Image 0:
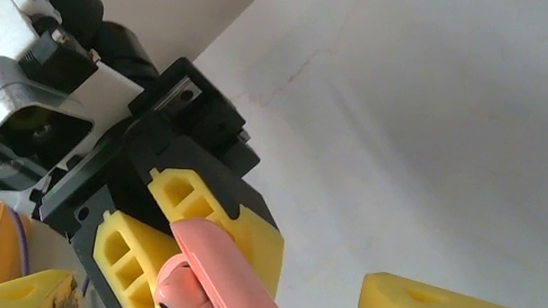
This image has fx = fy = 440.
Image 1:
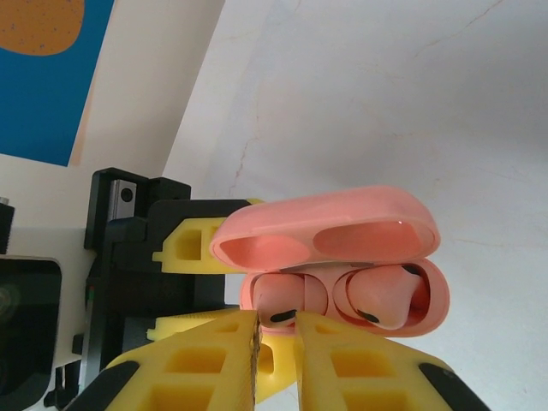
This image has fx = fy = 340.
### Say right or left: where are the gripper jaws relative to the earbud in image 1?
Left

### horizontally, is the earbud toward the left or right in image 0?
Left

